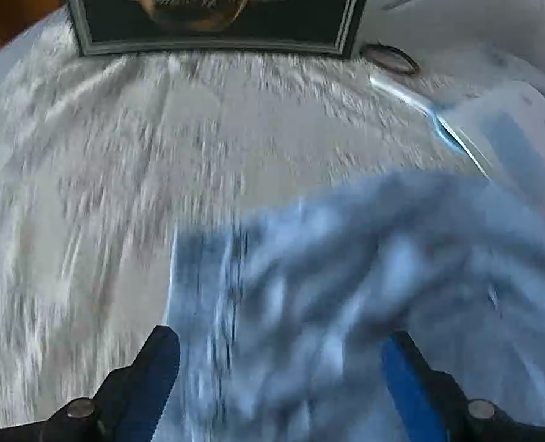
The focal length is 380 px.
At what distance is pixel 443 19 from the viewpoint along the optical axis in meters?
0.53

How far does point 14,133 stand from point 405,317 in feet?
1.19

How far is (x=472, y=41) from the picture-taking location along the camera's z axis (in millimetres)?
427

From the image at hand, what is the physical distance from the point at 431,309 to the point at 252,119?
0.20 m

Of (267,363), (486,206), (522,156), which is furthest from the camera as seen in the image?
(522,156)

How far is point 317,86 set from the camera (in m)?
0.33

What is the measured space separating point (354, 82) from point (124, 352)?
1.000 feet

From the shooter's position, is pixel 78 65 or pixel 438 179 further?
pixel 78 65

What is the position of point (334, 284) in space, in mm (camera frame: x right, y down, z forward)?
(37, 38, 222)

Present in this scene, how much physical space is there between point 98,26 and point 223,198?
0.715 feet

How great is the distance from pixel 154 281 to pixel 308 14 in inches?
10.36

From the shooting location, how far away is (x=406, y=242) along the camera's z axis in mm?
236

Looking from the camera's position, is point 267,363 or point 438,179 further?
point 438,179

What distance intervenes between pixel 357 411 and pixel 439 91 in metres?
0.32

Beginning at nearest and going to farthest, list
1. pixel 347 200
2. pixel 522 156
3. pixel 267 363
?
pixel 267 363 → pixel 347 200 → pixel 522 156

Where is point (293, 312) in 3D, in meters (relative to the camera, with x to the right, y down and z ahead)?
(0.012, 0.053, 0.212)

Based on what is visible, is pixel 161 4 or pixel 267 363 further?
pixel 161 4

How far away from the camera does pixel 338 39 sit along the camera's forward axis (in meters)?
0.33

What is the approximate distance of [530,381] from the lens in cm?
21.4

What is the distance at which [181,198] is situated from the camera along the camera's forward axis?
0.874 feet

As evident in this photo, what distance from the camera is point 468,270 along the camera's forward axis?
9.41 inches

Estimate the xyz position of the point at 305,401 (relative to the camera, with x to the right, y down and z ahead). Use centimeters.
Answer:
(1.8, 10.1, 19.4)

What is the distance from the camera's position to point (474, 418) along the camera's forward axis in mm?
66
